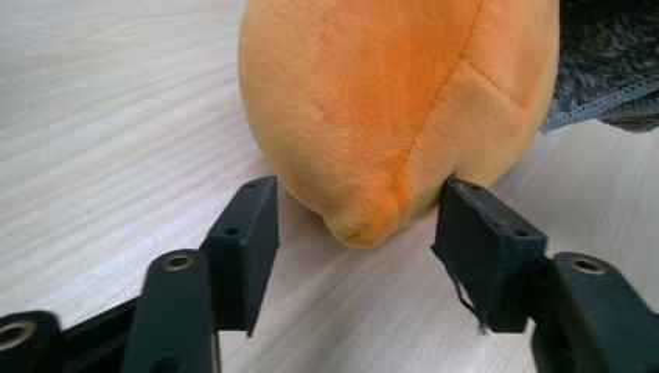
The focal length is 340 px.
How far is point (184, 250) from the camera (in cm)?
6.9
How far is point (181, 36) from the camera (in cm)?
22.5
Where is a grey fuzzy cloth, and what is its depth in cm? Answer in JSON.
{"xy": [606, 81], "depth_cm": 12.6}
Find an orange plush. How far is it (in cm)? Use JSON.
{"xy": [397, 89], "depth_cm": 9.9}
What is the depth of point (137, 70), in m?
0.194
